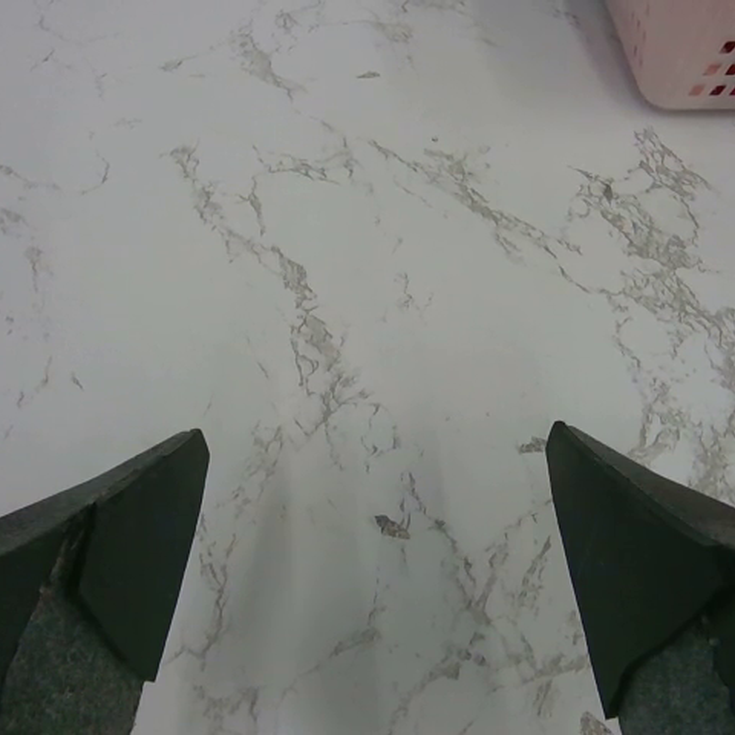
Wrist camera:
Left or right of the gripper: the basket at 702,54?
right
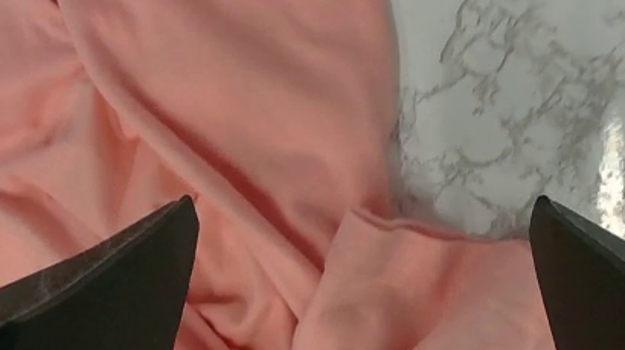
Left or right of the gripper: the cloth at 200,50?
left
